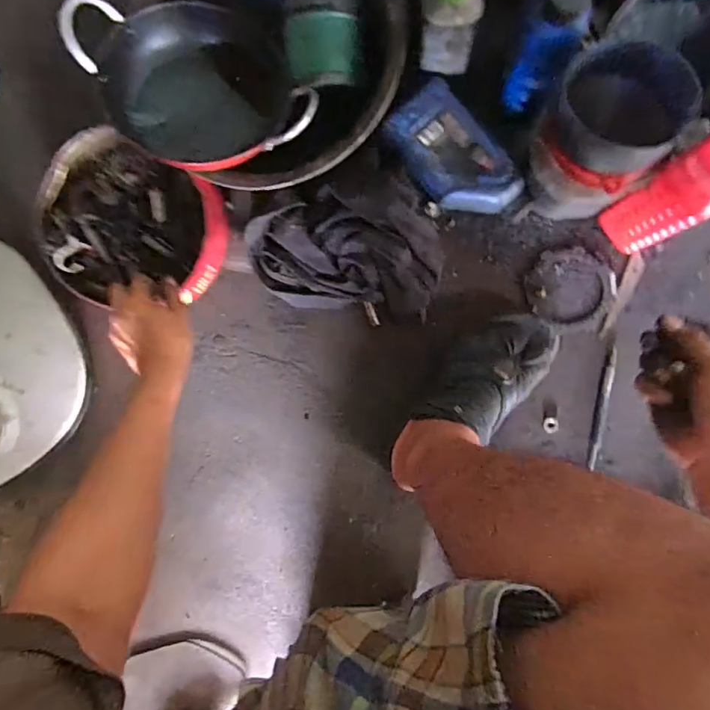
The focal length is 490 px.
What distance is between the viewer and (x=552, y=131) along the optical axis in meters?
0.500

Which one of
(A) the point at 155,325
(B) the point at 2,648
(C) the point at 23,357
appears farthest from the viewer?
(C) the point at 23,357

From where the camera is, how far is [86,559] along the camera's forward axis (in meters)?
0.383

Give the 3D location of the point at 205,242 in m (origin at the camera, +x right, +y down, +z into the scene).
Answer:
(-0.197, -0.148, 0.634)

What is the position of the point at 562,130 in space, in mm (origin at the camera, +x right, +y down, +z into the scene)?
(212, -230, 488)

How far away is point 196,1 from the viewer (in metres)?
0.591

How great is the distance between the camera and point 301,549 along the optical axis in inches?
27.78

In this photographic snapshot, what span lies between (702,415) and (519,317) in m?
0.273

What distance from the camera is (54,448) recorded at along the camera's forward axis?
68.2 cm

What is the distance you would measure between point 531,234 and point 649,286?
0.166m

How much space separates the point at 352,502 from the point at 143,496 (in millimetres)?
326

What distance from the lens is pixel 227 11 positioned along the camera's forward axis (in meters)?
0.612

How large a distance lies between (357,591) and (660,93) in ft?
2.255

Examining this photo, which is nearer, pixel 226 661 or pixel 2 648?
pixel 2 648

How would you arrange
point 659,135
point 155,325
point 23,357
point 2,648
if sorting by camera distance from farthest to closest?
point 23,357, point 155,325, point 659,135, point 2,648

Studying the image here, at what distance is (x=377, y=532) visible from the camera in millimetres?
689

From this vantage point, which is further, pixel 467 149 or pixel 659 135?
pixel 467 149

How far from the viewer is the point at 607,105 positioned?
462 millimetres

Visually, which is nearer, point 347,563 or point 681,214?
point 681,214

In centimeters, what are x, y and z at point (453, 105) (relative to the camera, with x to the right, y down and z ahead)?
(12.5, -31.8, 60.5)

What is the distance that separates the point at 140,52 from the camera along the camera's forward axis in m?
0.563

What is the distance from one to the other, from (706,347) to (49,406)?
762 mm

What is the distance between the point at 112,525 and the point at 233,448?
29.0cm
